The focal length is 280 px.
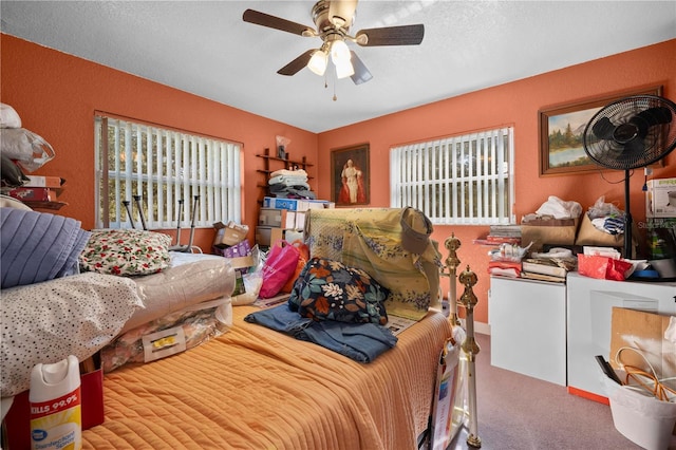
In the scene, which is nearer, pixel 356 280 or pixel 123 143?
pixel 356 280

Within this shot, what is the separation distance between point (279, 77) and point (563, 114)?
267 cm

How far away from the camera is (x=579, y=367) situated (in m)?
2.02

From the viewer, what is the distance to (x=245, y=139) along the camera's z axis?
11.7 ft

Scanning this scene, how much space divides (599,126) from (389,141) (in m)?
2.12

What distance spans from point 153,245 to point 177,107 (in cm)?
243

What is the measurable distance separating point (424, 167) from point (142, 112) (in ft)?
10.1

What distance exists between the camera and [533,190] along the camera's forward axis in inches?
108

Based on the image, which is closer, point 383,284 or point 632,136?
point 383,284

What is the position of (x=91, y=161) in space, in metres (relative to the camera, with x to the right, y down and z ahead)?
(-2.14, -0.55, 2.44)

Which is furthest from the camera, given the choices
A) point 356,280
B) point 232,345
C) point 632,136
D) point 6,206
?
point 632,136

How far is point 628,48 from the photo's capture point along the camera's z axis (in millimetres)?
2275

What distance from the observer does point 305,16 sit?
6.24 ft

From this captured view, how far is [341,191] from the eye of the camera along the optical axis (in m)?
4.25

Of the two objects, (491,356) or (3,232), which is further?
(491,356)

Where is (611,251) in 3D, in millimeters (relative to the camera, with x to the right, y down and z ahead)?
(1992, 197, 2055)

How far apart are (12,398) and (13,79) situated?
260 cm

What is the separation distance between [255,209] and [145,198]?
1225mm

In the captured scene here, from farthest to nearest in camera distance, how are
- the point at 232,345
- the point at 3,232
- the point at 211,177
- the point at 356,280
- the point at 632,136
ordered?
the point at 211,177 > the point at 632,136 > the point at 356,280 > the point at 232,345 > the point at 3,232

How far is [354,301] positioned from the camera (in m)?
1.30

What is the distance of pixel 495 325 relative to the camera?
2.43 metres

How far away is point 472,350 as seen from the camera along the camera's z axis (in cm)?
142

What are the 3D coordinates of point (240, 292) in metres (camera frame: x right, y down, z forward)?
(-0.57, 0.39, 1.65)
